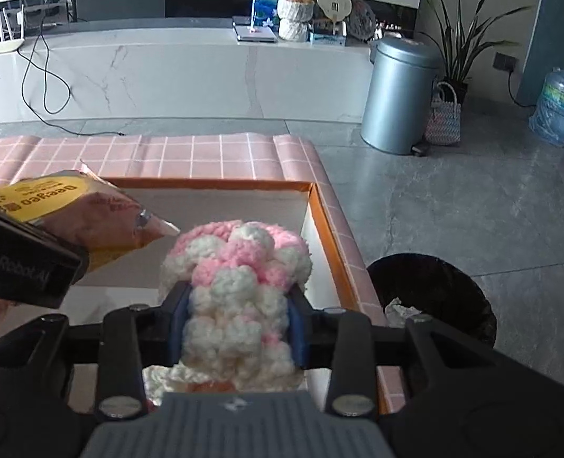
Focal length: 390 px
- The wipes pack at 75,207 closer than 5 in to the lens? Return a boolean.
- false
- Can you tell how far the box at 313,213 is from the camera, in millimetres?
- Its depth is about 263 mm.
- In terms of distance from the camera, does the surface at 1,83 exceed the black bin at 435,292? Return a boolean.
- true
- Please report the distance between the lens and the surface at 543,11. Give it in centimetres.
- That's 152.5 cm.
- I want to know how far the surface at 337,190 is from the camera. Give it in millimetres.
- Somewhere near 1195 mm.
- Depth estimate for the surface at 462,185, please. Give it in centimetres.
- Its depth is about 130.1 cm.
